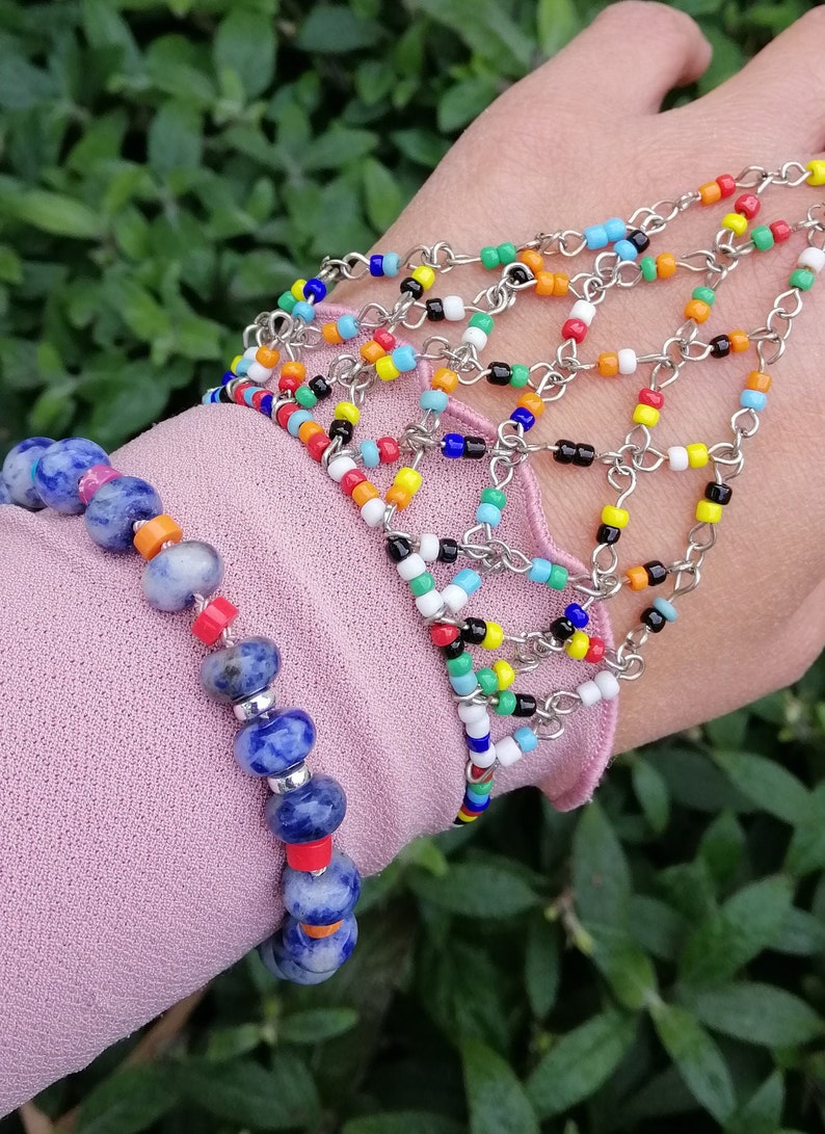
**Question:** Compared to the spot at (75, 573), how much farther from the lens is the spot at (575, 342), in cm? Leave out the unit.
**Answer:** 3.3

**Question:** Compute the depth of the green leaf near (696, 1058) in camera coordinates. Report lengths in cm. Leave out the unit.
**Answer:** 27.8

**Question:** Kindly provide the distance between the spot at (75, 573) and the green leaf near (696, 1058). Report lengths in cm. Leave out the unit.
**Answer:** 15.4

